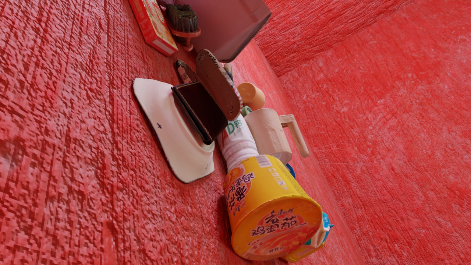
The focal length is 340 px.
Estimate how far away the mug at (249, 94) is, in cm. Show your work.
Edges: (237, 86), (264, 105)
Physical size ≈ 9.5 cm
Apparent size = √((264 − 237)² + (105 − 86)²) = 33 px
Distance = focal length × physical size ÷ apparent size = 340 × 9.5 ÷ 33 = 97.9 cm
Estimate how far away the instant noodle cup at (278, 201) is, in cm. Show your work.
Edges: (267, 154), (267, 260)
Physical size ≈ 16.3 cm
Apparent size = 260 − 154 = 106 px
Distance = focal length × physical size ÷ apparent size = 340 × 16.3 ÷ 106 = 52.3 cm
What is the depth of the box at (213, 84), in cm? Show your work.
Edges: (196, 56), (240, 113)
Physical size ≈ 13.6 cm
Apparent size = √((240 − 196)² + (113 − 56)²) = 72 px
Distance = focal length × physical size ÷ apparent size = 340 × 13.6 ÷ 72 = 64.2 cm
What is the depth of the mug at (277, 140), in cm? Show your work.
Edges: (262, 108), (285, 164)
Physical size ≈ 12.5 cm
Apparent size = √((285 − 262)² + (164 − 108)²) = 61 px
Distance = focal length × physical size ÷ apparent size = 340 × 12.5 ÷ 61 = 69.7 cm
